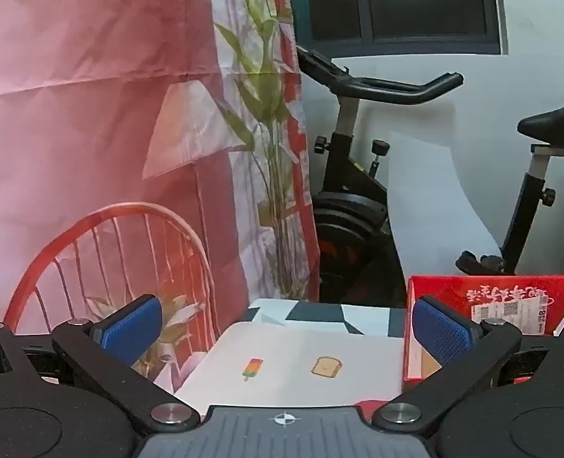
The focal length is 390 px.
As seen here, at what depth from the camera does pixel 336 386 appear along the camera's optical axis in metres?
0.536

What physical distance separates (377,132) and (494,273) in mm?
652

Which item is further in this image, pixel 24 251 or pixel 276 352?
pixel 276 352

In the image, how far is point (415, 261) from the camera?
1012 millimetres

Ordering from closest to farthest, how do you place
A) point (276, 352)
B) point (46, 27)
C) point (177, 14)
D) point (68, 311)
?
point (46, 27) < point (68, 311) < point (177, 14) < point (276, 352)

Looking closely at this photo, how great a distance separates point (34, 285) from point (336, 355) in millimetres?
457

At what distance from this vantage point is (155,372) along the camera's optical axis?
0.497 meters

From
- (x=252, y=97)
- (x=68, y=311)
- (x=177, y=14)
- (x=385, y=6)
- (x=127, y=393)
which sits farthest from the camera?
(x=385, y=6)

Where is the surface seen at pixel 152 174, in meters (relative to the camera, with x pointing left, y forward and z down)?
(0.166, 0.475, -0.068)

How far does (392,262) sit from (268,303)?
49.4 cm

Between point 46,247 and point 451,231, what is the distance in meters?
1.026

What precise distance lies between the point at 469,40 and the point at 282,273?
1.051 m

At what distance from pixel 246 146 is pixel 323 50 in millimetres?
848

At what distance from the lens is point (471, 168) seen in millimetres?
1213

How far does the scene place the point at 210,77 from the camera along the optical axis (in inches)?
22.88

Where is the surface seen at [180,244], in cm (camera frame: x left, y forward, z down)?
(14.5, 54.5, 2.3)

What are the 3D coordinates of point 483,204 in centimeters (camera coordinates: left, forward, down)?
(-70.2, 123.1, -7.9)

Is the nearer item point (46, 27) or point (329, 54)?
point (46, 27)

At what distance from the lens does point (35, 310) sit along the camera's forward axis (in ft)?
1.033

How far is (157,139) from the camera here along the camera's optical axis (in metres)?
0.478

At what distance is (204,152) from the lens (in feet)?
1.931

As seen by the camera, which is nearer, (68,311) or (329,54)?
(68,311)

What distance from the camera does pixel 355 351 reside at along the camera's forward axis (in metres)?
0.604
